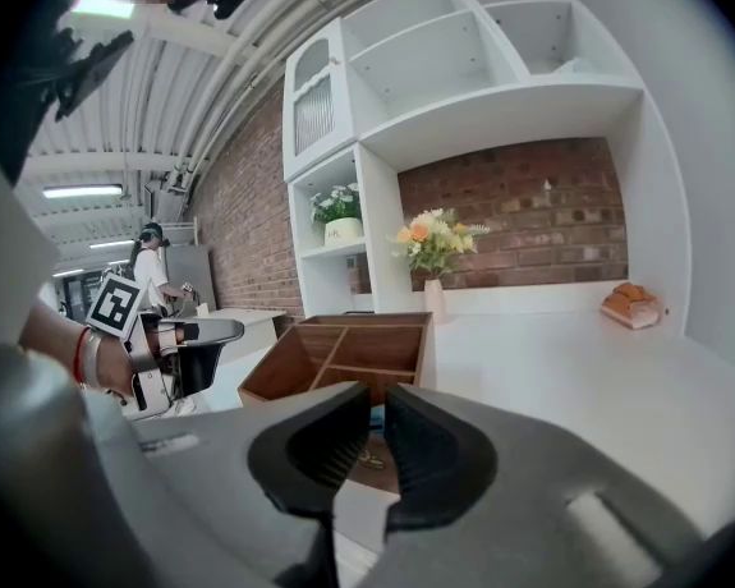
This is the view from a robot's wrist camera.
If I'm looking through this camera, how far away is the spot at pixel <348, 448> in centimetres?
Roughly 8.6 cm.
If I'm looking through this camera, how far away is the spot at pixel <275, 122> in centimetres?
Roughly 101.5 cm.
If I'm looking through this camera, how far away is the spot at pixel <286, 143> in centimetres?
Roughly 52.6 cm.
If I'm looking through this camera, how far away is the spot at pixel <253, 389> in centimetres?
Roughly 19.9 cm.
